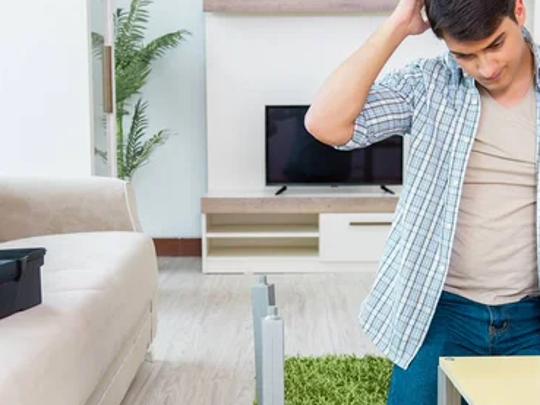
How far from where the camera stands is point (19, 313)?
164cm

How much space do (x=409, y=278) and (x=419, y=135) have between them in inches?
11.4

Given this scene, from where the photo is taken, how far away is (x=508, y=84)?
162 centimetres

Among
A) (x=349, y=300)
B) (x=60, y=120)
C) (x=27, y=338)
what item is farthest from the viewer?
(x=349, y=300)

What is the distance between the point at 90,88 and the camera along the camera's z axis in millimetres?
3210

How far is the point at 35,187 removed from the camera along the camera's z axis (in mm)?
2585

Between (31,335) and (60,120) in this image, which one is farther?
(60,120)

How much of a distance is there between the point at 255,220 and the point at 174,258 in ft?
1.82

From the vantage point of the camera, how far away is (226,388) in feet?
8.30

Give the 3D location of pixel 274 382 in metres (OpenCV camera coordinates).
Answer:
(0.01, 0.23, 1.06)

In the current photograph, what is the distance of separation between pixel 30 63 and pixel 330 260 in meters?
2.02

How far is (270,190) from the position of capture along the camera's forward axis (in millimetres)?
4820

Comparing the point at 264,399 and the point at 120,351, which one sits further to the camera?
the point at 120,351

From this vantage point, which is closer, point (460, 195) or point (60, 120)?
point (460, 195)

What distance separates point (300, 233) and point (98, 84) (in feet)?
5.20

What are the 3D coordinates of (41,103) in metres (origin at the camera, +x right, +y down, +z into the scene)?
(-0.88, -0.38, 3.18)

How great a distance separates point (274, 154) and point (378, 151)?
59 cm

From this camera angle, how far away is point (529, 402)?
1.19 m

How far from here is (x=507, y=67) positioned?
1.52 metres

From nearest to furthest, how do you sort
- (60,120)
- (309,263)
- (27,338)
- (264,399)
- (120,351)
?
(264,399) → (27,338) → (120,351) → (60,120) → (309,263)

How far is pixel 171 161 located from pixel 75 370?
3.46m

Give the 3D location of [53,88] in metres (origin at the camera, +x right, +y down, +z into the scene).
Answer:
(-0.83, -0.44, 3.17)

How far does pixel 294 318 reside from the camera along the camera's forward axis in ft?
11.3
